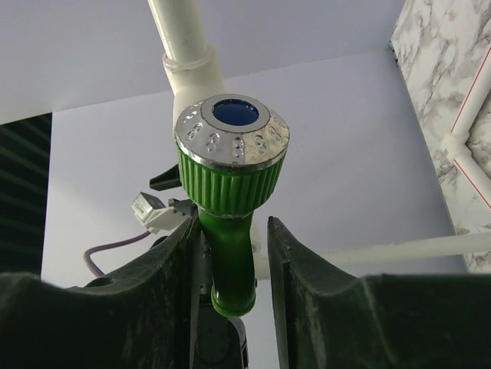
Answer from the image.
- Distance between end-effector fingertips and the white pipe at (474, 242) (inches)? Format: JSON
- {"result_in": 15.4}
